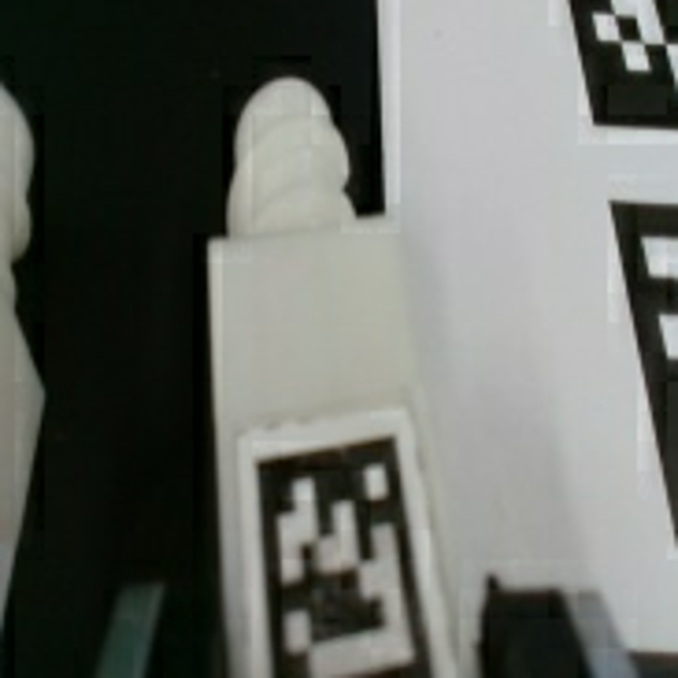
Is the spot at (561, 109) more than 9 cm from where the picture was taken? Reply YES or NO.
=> YES
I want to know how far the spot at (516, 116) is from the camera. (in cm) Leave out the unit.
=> 14.5
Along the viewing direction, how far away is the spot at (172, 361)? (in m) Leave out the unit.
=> 0.118
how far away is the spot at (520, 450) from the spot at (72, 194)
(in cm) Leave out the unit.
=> 10.2
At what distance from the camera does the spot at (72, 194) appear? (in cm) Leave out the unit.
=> 13.1
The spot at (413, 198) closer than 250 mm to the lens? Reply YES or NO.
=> YES
